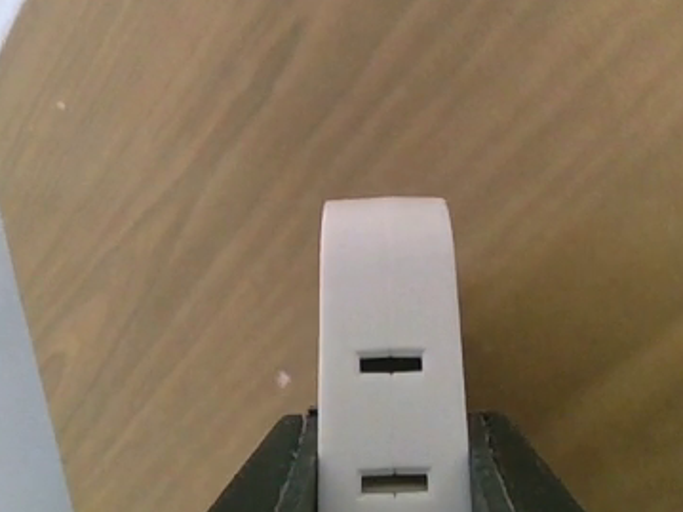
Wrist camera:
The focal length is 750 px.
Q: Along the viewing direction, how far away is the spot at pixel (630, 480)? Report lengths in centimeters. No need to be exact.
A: 11 cm
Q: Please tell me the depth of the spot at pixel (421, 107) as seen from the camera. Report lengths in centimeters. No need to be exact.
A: 14 cm
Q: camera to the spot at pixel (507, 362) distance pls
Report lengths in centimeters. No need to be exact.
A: 13 cm
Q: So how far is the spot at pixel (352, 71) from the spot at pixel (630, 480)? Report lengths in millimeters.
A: 94 mm
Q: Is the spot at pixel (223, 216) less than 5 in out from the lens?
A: Nope
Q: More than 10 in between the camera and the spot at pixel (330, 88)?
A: Nope
